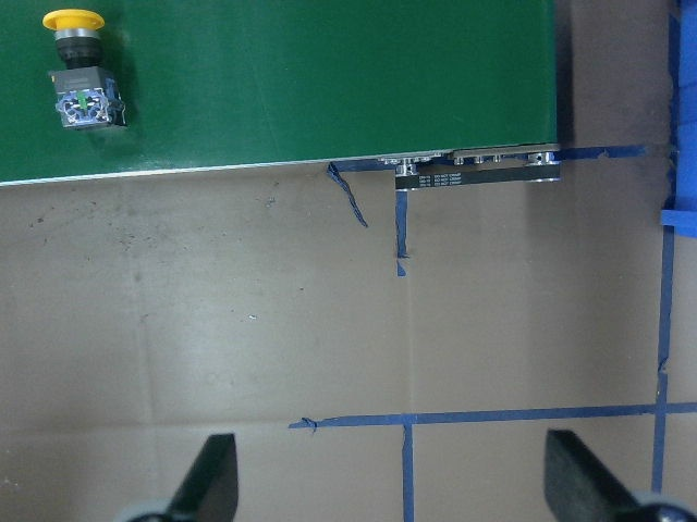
<question>What's the left-right separation from the fingertips to the yellow cap? [centimeters] Spell it out.</question>
<answer>left twenty-one centimetres</answer>
<question>Vertical misalignment, gripper frame, to the yellow cap: how much and which way? [centimeters] Spell it out.</question>
<answer>up twenty-one centimetres</answer>
<question>How far must the end effector move forward until its tips are level with the yellow cap? [centimeters] Spell it out.</question>
<answer>twenty-two centimetres</answer>
